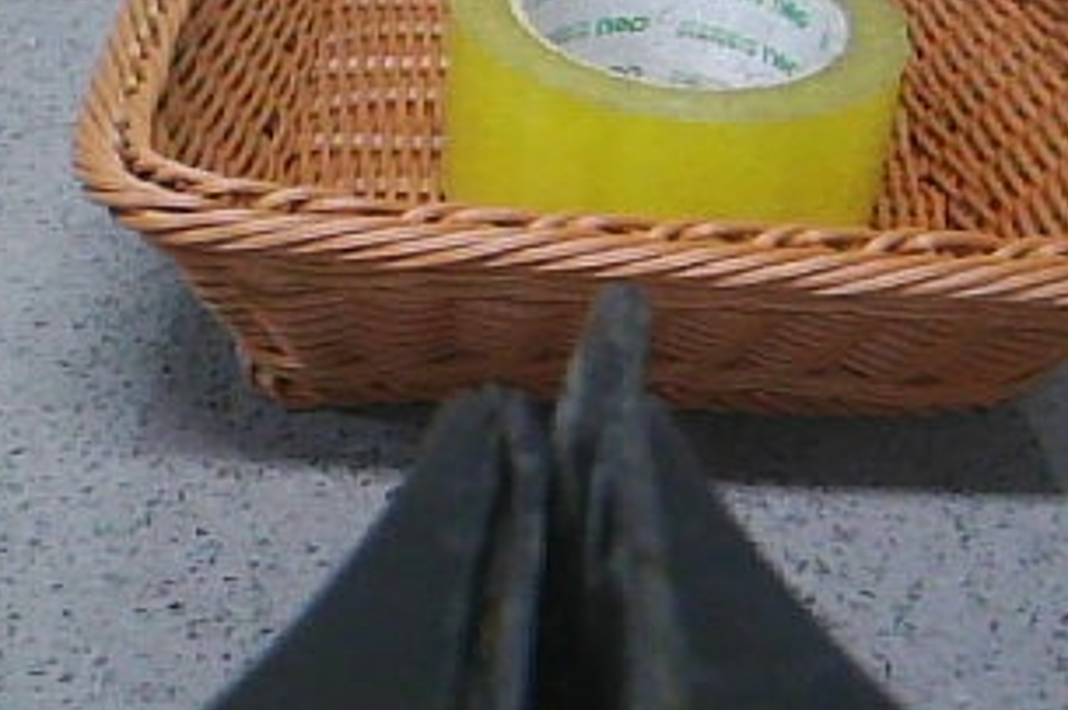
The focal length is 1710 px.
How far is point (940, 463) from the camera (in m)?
0.38
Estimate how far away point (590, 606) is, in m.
0.10
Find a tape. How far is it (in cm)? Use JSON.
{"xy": [586, 110], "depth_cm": 37.0}
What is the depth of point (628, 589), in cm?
8.9
